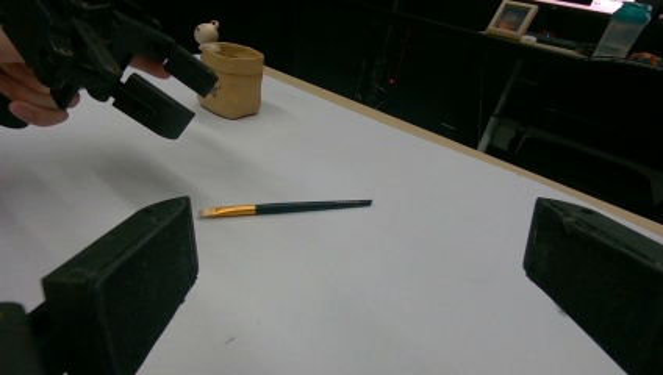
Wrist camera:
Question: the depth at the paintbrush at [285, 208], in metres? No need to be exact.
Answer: About 0.29 m.

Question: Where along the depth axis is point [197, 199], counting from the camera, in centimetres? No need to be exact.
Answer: About 28 cm.

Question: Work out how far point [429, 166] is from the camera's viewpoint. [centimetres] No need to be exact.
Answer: About 41 cm.

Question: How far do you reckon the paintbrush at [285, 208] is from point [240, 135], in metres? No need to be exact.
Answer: About 0.15 m.

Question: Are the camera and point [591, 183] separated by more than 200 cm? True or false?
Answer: False.

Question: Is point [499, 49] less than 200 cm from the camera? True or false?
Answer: True.

